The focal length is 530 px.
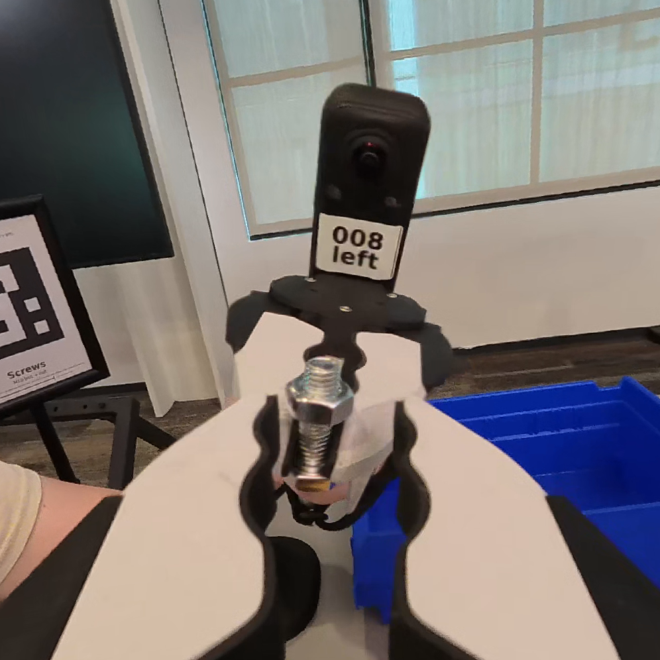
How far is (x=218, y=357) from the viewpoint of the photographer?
106.74 inches

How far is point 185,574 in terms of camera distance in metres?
0.074

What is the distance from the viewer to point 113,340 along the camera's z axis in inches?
117.44

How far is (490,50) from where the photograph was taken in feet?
8.880

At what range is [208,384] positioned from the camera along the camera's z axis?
291.0cm

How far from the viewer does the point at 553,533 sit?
8.1 cm

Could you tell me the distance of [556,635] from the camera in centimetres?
6.3

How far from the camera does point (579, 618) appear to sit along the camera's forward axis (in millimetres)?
65

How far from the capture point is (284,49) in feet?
9.098
